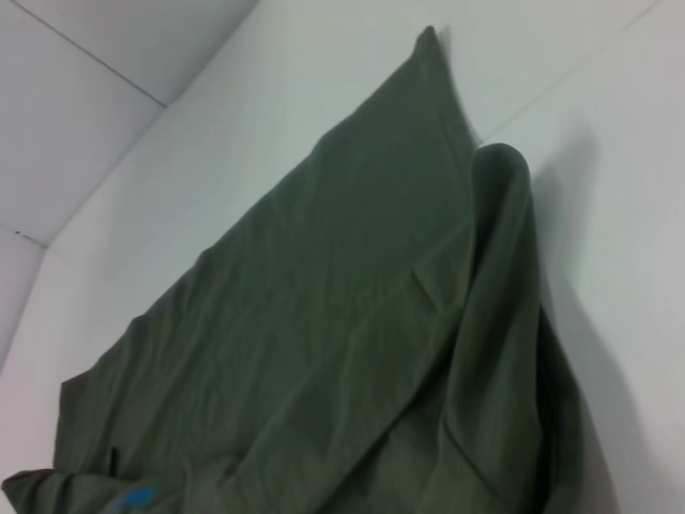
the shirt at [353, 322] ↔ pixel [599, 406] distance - 6.4 in
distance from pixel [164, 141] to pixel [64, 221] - 14.0 in
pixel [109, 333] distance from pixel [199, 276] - 7.6 in
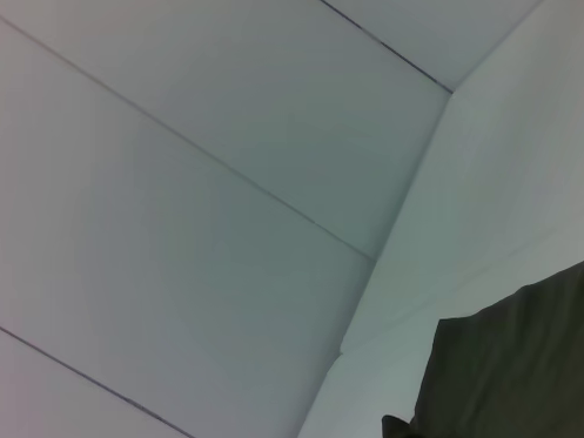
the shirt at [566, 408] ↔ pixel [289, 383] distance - 25.2 in
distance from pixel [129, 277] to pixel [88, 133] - 9.2 in
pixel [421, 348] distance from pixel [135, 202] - 20.4 in
